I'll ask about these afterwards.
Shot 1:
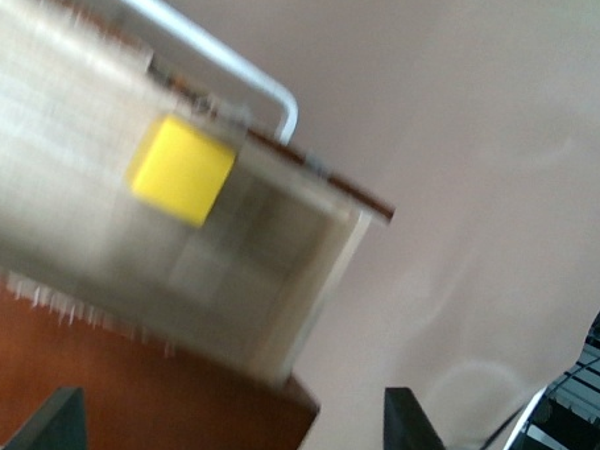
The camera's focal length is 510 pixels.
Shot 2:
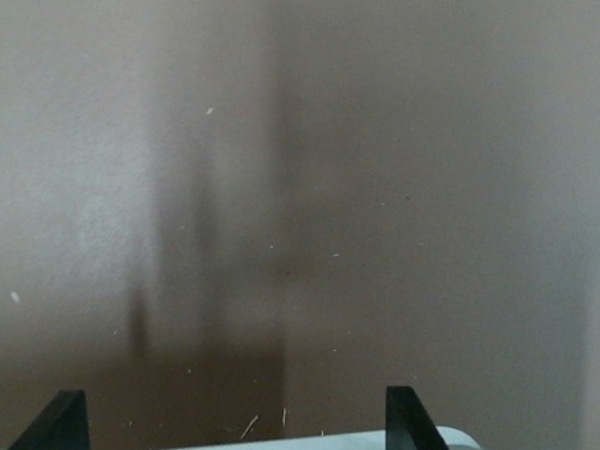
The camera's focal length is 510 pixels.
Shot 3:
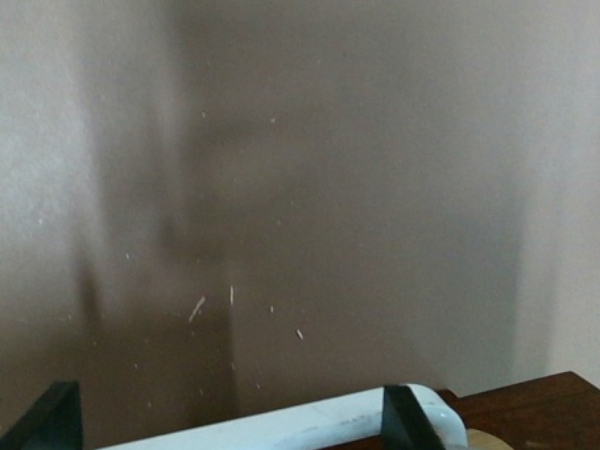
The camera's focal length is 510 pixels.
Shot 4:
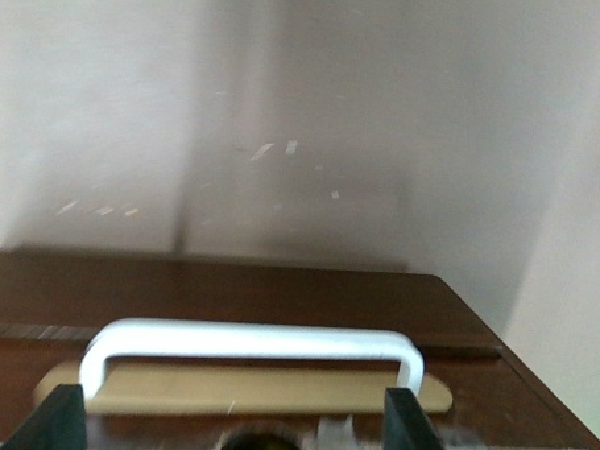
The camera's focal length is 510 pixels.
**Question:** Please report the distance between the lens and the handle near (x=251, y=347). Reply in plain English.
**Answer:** I'd estimate 236 mm.

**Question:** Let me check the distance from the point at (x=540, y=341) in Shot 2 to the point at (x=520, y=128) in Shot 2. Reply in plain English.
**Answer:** roughly 127 mm

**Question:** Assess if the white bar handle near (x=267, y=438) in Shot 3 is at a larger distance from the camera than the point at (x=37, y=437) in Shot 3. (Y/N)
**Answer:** Y

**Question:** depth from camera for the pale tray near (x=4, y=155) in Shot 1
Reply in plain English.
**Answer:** The depth is 330 mm.

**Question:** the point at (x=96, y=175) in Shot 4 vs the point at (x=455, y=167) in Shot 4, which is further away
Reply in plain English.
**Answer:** The point at (x=455, y=167) in Shot 4 is deeper.

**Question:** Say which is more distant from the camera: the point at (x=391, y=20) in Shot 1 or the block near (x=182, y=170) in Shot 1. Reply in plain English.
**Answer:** Looks like the point at (x=391, y=20) in Shot 1.

